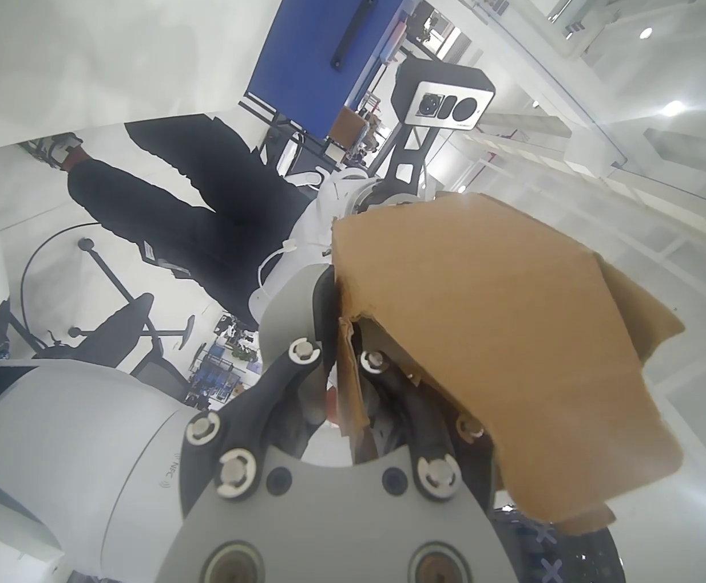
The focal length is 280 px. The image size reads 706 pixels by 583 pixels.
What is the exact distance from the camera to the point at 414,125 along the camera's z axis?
20.9 cm

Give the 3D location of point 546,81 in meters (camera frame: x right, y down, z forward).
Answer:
(3.444, -3.736, 4.664)

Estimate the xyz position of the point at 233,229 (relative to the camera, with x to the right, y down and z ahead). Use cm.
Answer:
(-34.4, -17.8, 76.7)

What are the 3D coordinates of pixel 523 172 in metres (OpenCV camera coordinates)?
(3.999, -2.789, 6.392)

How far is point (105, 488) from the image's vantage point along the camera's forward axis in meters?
0.265

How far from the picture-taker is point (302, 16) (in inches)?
19.35

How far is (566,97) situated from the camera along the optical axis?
4.729 m

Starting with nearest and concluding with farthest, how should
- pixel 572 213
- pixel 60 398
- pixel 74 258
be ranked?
1. pixel 60 398
2. pixel 74 258
3. pixel 572 213

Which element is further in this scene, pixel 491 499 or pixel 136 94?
pixel 136 94

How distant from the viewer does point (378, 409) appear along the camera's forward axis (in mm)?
89

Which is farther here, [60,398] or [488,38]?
[488,38]

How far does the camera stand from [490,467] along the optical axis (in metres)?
0.067

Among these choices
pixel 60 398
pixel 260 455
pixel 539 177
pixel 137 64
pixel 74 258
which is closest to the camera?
pixel 260 455

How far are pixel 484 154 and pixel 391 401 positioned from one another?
871.1 cm

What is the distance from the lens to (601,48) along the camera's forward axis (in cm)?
443.5

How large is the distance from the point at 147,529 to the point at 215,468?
35.6 cm

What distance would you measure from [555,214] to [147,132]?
7.010 metres

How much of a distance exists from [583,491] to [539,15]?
23.124 feet

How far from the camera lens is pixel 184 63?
0.936 ft

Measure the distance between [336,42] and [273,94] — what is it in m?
0.168

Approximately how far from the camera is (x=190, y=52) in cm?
28.5

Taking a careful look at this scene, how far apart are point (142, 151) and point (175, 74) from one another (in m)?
1.316

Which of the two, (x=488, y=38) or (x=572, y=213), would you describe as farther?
(x=572, y=213)
